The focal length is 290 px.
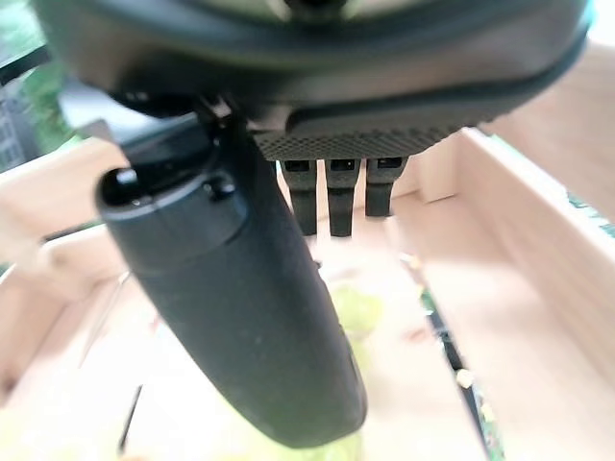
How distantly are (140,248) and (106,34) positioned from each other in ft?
0.126

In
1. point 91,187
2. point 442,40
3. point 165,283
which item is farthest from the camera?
point 91,187

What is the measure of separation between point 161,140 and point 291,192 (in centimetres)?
9.1

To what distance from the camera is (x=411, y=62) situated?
46mm

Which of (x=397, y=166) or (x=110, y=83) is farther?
(x=397, y=166)

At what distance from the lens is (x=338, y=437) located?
4.11 inches

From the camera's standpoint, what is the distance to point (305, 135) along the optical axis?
62mm

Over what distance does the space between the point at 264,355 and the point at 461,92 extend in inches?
3.00

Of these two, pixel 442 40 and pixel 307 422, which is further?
pixel 307 422

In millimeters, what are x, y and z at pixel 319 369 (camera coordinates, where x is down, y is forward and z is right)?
(41, 91, 5)

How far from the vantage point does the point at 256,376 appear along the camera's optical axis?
86 millimetres

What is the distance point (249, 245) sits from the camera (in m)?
0.063

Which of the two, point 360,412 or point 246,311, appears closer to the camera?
point 246,311

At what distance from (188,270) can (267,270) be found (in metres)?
0.018

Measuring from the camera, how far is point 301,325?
0.077 metres

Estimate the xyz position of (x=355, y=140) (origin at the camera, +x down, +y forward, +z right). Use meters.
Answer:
(-0.024, 0.070, 0.012)

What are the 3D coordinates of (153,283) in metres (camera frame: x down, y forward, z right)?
(0.011, 0.068, -0.035)

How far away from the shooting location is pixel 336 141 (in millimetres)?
72

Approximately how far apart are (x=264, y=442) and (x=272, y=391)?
10.3cm

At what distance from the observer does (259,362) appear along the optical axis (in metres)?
0.083

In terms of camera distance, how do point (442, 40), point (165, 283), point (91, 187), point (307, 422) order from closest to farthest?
point (442, 40) → point (165, 283) → point (307, 422) → point (91, 187)

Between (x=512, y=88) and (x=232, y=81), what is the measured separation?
4.7 cm

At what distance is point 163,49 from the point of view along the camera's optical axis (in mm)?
46
